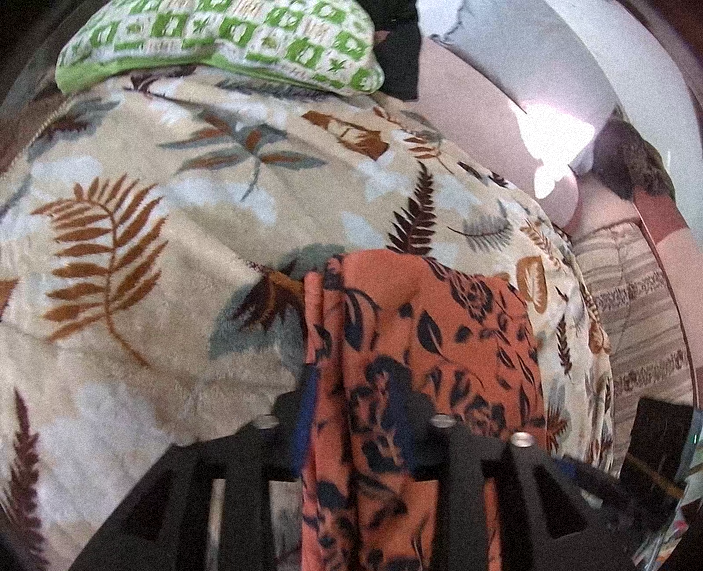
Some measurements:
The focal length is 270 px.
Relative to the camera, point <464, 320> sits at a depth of 19.3 centimeters.
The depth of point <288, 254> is 19.5 centimeters.
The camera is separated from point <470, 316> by 20.2 centimeters.
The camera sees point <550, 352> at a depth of 34.3 centimeters.
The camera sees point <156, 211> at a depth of 15.0 centimeters.
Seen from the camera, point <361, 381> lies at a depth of 12.6 centimeters.
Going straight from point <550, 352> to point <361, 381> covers 38.7 centimeters.
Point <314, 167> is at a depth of 25.3 centimeters.
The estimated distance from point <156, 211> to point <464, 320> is 24.5 centimeters.
